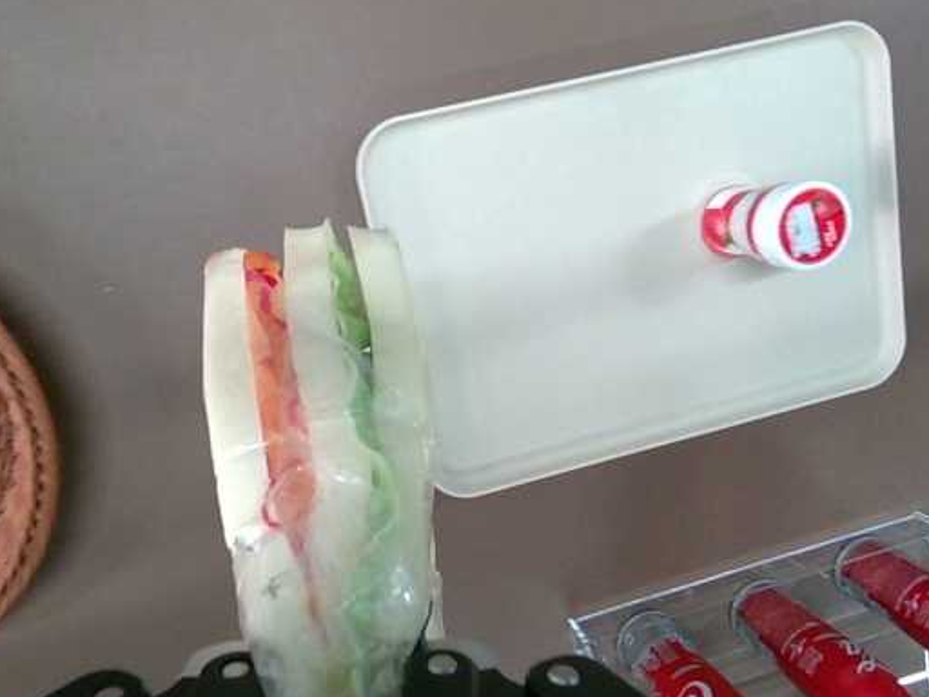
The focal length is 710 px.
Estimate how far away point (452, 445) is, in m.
0.50
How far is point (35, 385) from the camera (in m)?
0.40
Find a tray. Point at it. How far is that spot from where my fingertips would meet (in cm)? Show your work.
Where the fingertips would meet: at (338, 575), depth: about 16.3 cm
Tray: at (588, 331), depth: about 49.8 cm
Ahead = object depth - fingertip depth = 49.8 - 16.3 = 33.5 cm
Right of the fingertips: about 15.3 cm
Down from the fingertips: about -6.6 cm
Total distance = sqrt(ahead^2 + right^2 + down^2) = sqrt(33.5^2 + 15.3^2 + (-6.6)^2) = 37.4 cm
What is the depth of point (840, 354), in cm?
52.8
